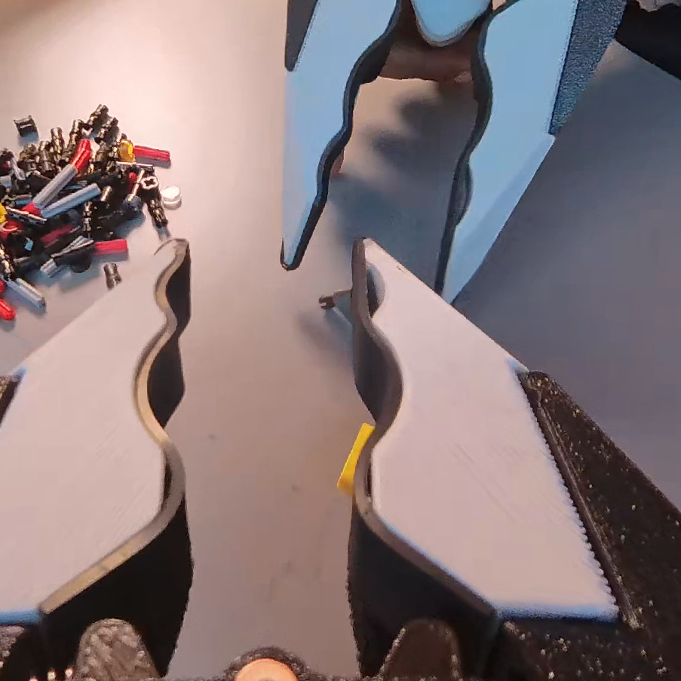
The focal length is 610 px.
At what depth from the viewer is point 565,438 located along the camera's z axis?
0.09 meters

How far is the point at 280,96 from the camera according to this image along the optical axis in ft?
0.93

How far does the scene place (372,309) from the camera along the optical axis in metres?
0.12

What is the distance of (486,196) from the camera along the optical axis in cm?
19.4

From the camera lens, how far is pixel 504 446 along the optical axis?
0.281 feet

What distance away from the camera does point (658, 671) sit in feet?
0.21

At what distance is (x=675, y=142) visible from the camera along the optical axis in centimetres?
28.7

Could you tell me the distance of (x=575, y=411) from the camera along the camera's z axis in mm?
92

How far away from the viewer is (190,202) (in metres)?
0.24
